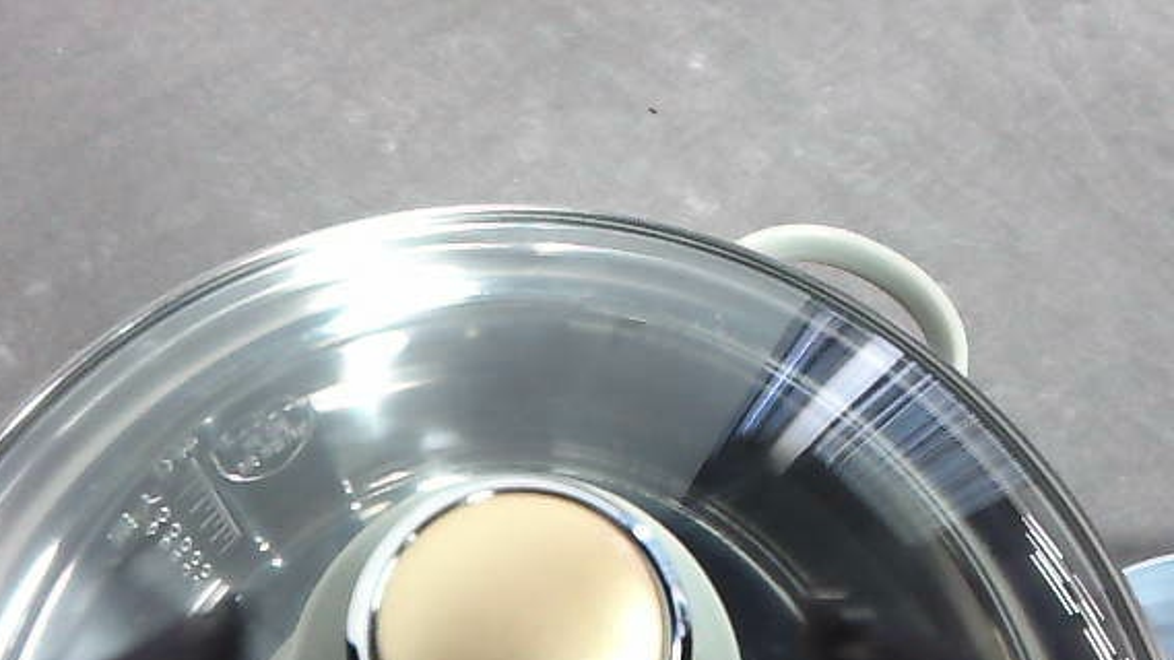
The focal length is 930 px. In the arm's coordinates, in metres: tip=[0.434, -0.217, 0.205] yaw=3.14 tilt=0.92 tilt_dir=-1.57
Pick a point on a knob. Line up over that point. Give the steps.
Knob: pixel (520, 656)
Where the gripper would land: (528, 617)
Offset right in the picture ≈ -0.001 m
Offset up in the picture ≈ -0.007 m
Picture right, in the arm's axes = (cos(yaw), sin(yaw)) = (cos(3.14), sin(3.14)) = (-1.000, 0.002)
Picture up, in the arm's axes = (-sin(yaw), cos(yaw)) = (-0.002, -1.000)
Move = offset right · picture right + offset up · picture up = -0.001 · (-1.000, 0.002) + (-0.007) · (-0.002, -1.000) = (0.001, 0.007) m
New position = tip + move = (0.434, -0.217) + (0.001, 0.007) = (0.435, -0.210) m
Length of the move = √(0.001² + 0.007²) = 0.007 m
Lined up already (within 0.02 m)? 0.007 < 0.02, so yes
